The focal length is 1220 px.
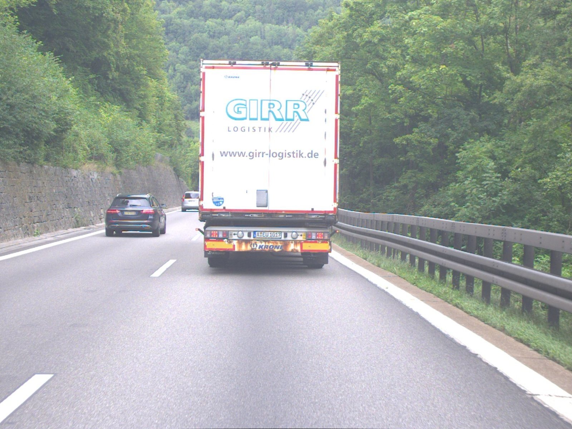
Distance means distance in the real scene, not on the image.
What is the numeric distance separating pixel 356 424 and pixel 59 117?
35405 mm

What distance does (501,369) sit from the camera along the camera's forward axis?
36.1 feet

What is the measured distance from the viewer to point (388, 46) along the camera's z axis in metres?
59.1

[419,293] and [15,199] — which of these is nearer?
[419,293]

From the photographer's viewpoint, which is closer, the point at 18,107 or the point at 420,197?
the point at 18,107

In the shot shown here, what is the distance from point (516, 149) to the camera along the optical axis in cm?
4776

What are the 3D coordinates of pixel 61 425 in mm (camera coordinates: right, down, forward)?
(-1497, 1401, 8163)

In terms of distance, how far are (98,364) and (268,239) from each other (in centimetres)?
1122

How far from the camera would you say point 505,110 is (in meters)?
52.7

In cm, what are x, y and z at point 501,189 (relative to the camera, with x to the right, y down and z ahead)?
(808, -94, 4598)

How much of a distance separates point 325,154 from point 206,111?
7.36 feet

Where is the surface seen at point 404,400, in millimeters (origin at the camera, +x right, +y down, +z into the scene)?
(905, 1415, 9381)

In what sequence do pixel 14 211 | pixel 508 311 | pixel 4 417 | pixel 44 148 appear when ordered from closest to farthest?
pixel 4 417, pixel 508 311, pixel 14 211, pixel 44 148

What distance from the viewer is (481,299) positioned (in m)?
18.2

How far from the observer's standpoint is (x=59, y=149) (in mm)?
45499

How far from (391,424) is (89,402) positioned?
2271 mm

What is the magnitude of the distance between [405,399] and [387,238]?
809 inches

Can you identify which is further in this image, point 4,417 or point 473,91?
point 473,91

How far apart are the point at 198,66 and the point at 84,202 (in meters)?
28.5

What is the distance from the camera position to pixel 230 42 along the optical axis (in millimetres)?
21551

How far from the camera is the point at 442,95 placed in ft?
178

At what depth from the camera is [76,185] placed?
4793 cm

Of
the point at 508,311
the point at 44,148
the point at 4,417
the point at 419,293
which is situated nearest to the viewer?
the point at 4,417
